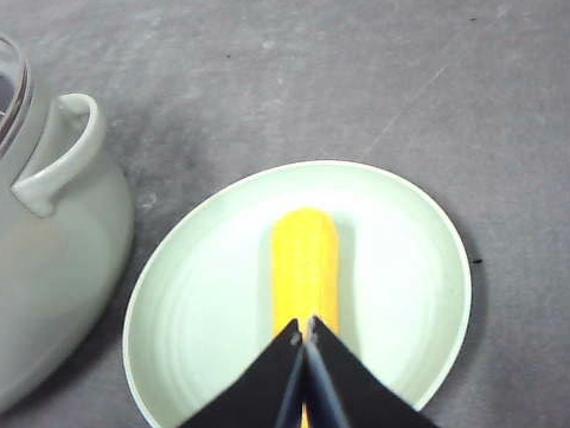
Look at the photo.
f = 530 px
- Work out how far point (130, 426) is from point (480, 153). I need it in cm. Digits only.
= 28
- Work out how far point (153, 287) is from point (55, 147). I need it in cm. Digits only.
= 10
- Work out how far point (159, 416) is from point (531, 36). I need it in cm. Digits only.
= 39
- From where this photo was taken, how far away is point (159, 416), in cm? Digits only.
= 28
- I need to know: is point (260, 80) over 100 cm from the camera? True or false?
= False.
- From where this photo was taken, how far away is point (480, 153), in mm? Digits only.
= 364
